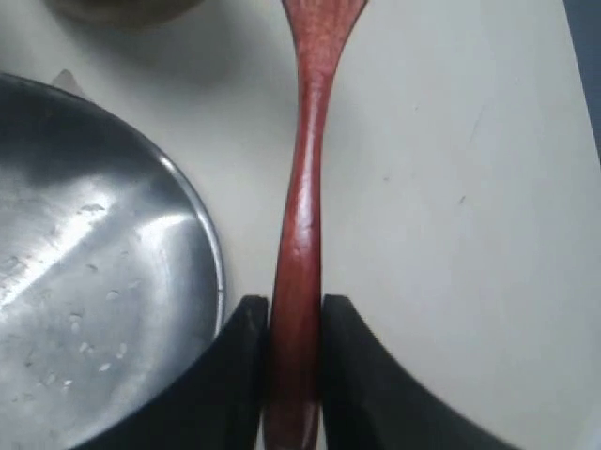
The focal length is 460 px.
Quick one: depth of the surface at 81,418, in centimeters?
~20.5 centimeters
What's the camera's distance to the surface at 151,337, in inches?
~8.4 inches
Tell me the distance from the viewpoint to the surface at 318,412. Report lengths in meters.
~0.105 meters
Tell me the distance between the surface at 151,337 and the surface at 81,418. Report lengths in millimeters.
~44 millimeters
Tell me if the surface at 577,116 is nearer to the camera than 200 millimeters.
Nope
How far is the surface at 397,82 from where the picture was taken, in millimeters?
~285 millimeters
